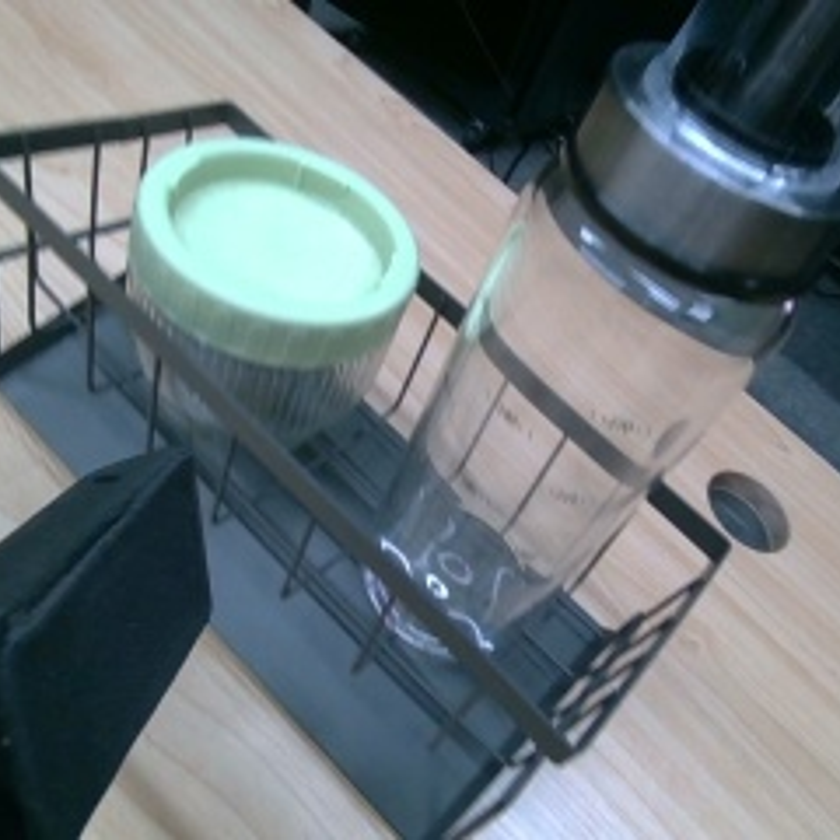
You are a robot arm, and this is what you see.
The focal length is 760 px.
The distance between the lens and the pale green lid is 20.9 centimetres.
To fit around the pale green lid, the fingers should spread 7.3 centimetres.
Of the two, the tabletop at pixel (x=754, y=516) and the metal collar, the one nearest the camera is the metal collar.
